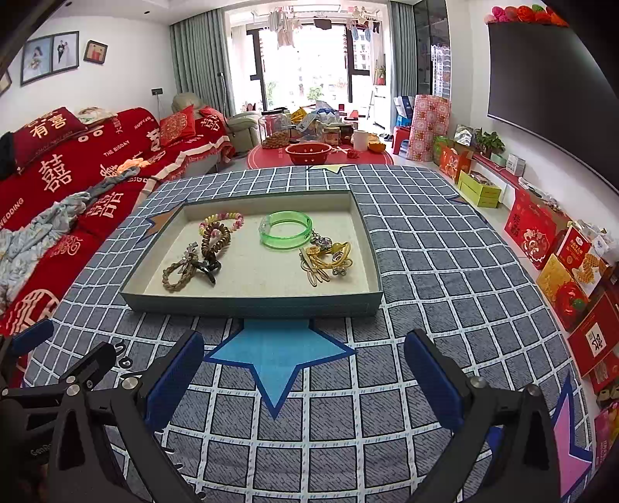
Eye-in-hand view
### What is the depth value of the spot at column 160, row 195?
20.5 inches

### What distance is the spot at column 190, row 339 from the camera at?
3.6 inches

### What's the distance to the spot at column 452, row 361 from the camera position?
2.8 inches

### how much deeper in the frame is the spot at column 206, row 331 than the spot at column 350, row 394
2.1 inches

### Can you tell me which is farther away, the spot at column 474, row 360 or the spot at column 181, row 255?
The spot at column 181, row 255

